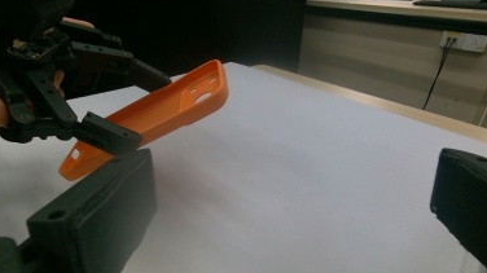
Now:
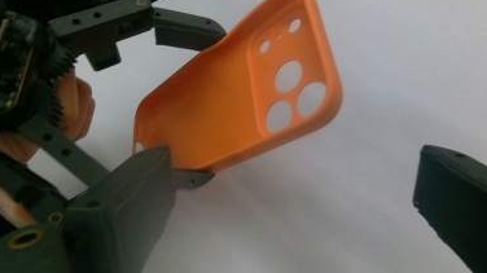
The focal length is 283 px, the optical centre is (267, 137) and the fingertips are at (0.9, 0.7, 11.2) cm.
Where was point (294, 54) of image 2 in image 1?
[208, 90]
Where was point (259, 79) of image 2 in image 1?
[185, 103]
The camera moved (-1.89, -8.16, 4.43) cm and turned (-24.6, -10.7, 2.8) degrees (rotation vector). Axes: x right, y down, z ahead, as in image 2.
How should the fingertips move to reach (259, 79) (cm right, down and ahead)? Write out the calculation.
Same point in image 1: (185, 103)
Lens distortion: small
Corrected for the turn = (185, 103) rotated by (24.6, 10.7, -2.8) degrees = (228, -28)
Disparity in y = -28 - 79 = -107 px
Pixels from centre = -28 - 137 = -165 px
Depth = (focal length * move down - pixels from centre * move ahead) / disparity = (283 * (-8.16) - (-165) * 4.43) / (-107) = (-2309.28 - (-730.95)) / (-107) = -1578.33 / (-107) = 14.8 cm
Right of the camera = (x - centre x) * depth / focal length = (259 - 267) * 14.8 / 283 = -0.4 cm
Down from the camera = (y - centre y) * depth / focal length = (79 - 137) * 14.8 / 283 = -3.0 cm
From the fingertips = (right, down, depth) - fingertips = (-0.4, -3.0, 14.8) - (0.9, 0.7, 11.2) = (-1.3, -3.7, 3.6) cm
Would closing now pinch that exact spot? no
